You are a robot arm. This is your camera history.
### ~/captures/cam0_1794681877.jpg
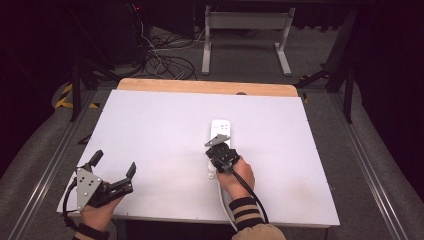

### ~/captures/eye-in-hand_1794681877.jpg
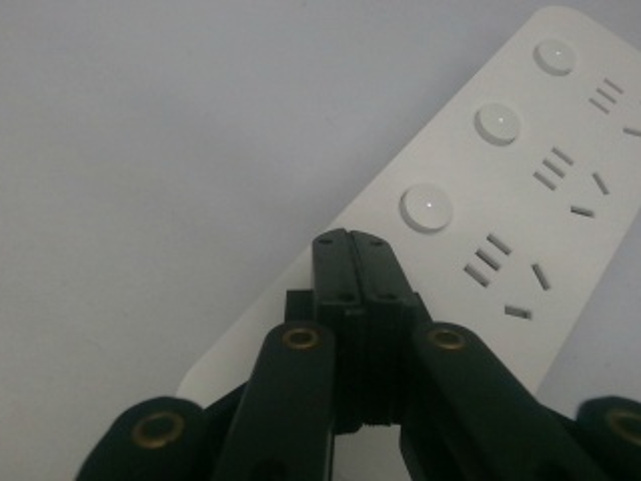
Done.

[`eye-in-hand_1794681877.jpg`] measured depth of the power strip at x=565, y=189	145 mm.
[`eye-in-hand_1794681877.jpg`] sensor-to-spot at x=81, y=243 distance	134 mm.
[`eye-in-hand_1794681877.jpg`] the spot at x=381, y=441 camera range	94 mm.
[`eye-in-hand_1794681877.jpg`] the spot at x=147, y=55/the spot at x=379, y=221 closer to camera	The spot at x=379, y=221.
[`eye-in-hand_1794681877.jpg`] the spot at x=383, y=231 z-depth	128 mm.
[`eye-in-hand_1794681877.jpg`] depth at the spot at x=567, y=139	153 mm.
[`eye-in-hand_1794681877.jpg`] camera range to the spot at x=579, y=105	160 mm.
